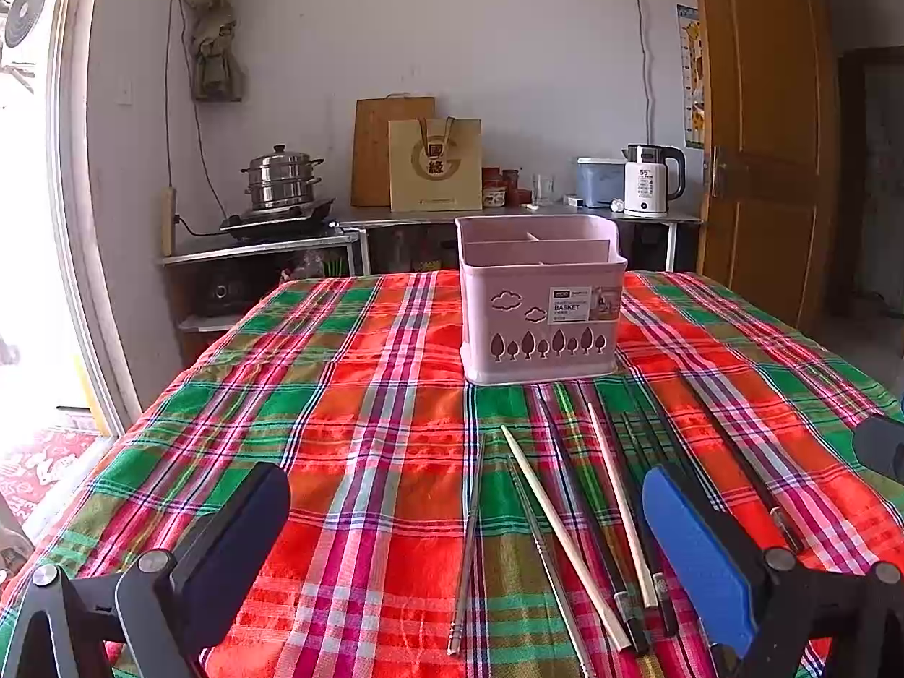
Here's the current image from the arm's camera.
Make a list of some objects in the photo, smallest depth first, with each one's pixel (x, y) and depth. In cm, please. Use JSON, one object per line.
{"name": "chopstick", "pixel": [614, 629], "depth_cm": 17.1}
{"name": "chopstick", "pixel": [455, 640], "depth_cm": 17.5}
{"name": "chopstick", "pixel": [668, 614], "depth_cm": 17.5}
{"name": "chopstick", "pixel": [620, 595], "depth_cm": 19.1}
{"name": "chopstick", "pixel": [642, 569], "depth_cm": 20.5}
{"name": "chopstick", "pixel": [777, 513], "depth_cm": 21.8}
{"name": "pink plastic basket", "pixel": [541, 295], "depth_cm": 37.9}
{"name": "gas stove", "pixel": [287, 220], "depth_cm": 126.0}
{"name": "electric kettle", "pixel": [647, 194], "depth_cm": 129.1}
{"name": "brown paper bag", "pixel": [435, 163], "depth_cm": 140.7}
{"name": "blue plastic container", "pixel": [600, 181], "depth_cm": 149.7}
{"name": "wooden cutting board", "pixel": [371, 167], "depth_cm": 159.9}

